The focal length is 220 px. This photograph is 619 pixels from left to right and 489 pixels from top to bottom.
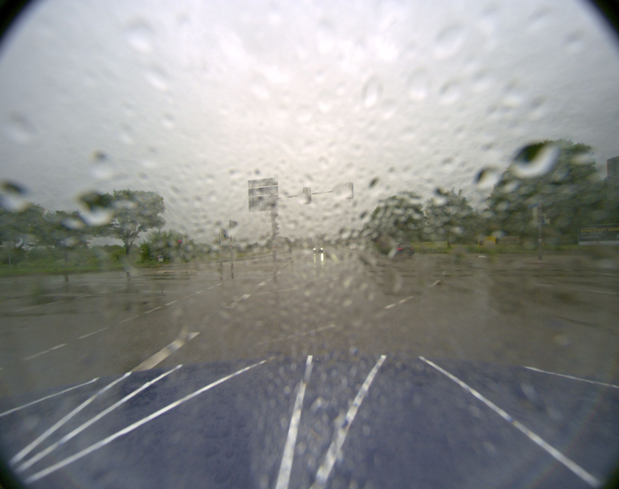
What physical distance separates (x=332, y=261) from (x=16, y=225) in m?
38.8

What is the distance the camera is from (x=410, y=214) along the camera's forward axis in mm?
39466

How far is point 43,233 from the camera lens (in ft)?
81.5

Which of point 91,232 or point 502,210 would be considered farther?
point 91,232

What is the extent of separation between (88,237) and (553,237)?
76032 millimetres

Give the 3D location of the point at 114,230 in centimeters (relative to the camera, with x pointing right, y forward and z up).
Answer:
(-2212, 2457, 183)

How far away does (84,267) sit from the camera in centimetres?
2228

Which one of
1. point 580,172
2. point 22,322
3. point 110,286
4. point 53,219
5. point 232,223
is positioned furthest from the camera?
point 53,219

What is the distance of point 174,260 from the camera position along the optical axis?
109ft

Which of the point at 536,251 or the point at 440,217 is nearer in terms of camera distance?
the point at 536,251

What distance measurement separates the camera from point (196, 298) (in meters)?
7.30

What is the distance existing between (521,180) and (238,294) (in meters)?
32.6

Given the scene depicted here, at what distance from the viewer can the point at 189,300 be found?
6.99 m

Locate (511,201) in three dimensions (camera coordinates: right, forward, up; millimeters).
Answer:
(22233, 24058, 4968)

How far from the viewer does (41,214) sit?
29749mm

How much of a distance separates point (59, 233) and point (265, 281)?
3175cm

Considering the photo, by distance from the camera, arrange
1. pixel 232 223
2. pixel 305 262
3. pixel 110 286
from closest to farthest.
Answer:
pixel 110 286
pixel 232 223
pixel 305 262

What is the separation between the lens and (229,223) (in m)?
14.8

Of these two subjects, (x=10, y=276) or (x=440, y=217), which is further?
(x=440, y=217)

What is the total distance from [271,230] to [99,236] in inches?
1131

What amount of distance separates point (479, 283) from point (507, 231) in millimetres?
63295

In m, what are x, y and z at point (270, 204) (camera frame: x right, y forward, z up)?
(-3.18, 17.41, 3.41)

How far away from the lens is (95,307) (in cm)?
651
